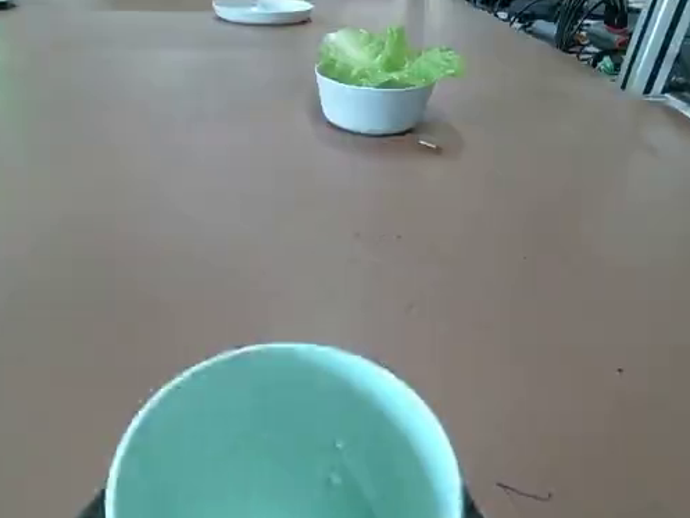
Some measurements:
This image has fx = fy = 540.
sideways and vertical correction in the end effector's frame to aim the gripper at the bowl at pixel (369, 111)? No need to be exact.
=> The gripper should go 5 cm right and 19 cm up.
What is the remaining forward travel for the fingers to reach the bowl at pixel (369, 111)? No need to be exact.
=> It's 36 cm.
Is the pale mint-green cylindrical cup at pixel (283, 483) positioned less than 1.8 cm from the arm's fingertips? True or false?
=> true
